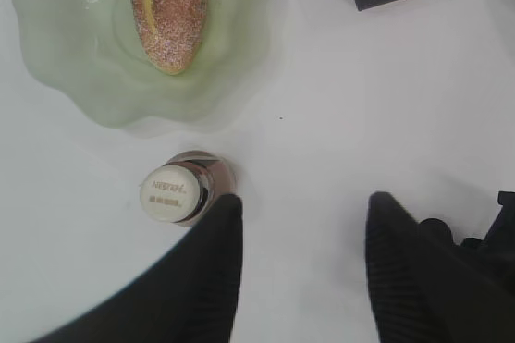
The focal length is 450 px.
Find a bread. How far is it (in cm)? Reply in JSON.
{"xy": [168, 9], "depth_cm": 37.6}
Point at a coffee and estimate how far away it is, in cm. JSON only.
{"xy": [174, 190], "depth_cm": 25.8}
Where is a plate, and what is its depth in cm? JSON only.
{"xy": [55, 38], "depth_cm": 39.3}
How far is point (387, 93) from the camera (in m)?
0.45
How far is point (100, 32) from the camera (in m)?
0.43
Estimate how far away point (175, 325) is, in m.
0.06
